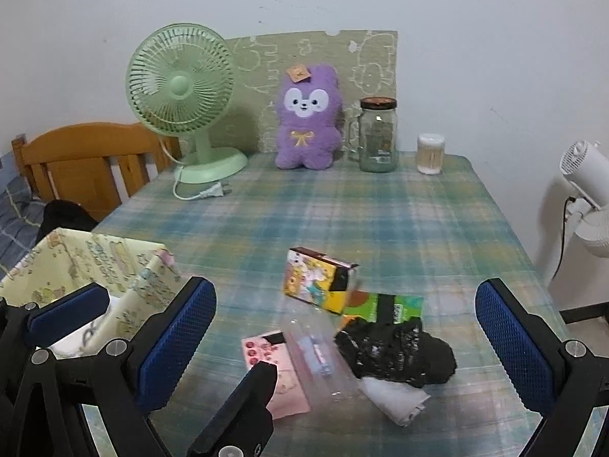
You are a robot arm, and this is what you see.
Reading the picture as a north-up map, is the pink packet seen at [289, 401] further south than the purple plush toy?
yes

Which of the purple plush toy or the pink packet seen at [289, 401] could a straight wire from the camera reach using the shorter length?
the pink packet

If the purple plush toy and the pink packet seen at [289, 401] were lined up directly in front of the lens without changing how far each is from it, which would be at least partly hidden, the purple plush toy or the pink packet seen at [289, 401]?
the purple plush toy

